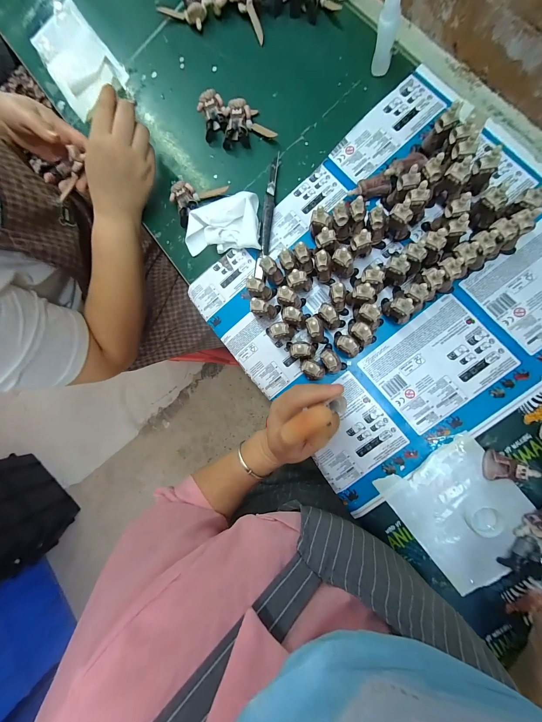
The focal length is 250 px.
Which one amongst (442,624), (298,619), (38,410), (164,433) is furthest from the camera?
(38,410)

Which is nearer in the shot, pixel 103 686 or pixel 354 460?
pixel 103 686

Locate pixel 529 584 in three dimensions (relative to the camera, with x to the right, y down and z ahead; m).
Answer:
(0.275, 0.238, 0.270)

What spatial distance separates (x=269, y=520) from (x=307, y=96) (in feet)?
1.72

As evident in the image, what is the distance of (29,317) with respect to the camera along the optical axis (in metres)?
0.32

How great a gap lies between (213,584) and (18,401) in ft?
5.39

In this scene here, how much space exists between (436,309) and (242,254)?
0.839ft

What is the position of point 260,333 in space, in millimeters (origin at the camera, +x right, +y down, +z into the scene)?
(-14, -37, 342)

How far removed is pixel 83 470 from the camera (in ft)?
4.07

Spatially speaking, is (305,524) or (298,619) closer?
(298,619)

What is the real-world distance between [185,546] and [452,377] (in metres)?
0.33

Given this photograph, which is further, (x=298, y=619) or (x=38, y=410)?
(x=38, y=410)

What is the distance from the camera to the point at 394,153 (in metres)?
0.32

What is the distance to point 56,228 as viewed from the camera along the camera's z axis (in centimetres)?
37.3

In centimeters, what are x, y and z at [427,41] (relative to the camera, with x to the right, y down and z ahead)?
(19.5, -39.8, 31.7)

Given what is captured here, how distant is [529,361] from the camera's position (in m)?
0.28

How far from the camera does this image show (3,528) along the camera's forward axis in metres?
0.94

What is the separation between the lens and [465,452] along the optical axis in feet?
0.94

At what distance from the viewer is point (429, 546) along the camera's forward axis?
28.9 centimetres

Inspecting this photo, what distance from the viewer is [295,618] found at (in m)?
0.17

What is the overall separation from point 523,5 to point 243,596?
572 mm

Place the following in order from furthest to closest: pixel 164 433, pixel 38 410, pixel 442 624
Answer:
pixel 38 410 > pixel 164 433 > pixel 442 624

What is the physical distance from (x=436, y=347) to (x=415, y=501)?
7.10 inches
